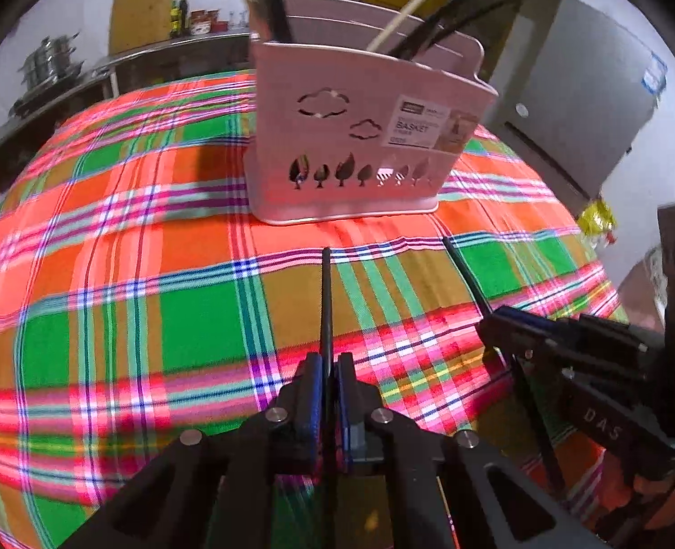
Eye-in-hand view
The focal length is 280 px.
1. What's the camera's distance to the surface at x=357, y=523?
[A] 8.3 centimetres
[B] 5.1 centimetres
A
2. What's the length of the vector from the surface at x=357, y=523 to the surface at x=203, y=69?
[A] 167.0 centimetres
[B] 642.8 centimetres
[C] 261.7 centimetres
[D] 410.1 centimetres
A
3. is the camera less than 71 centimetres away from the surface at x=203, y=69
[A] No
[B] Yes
A
